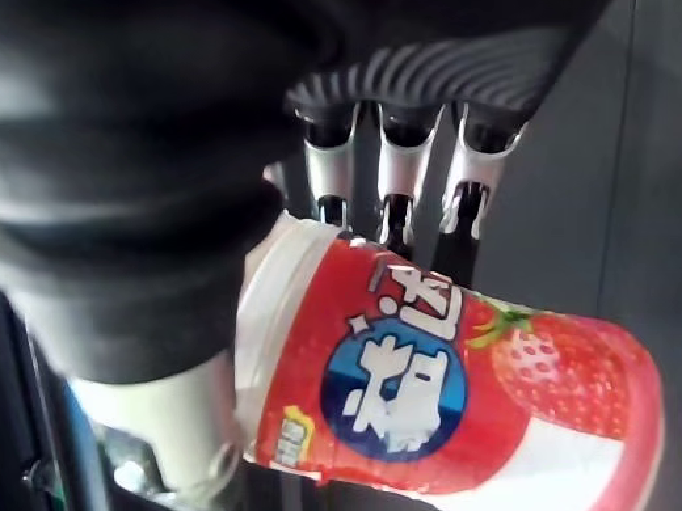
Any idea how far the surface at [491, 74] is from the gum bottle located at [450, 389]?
6.5 cm
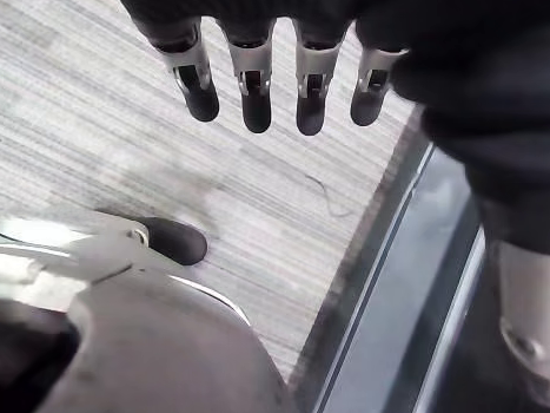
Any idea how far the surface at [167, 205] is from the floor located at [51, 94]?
22.2 cm
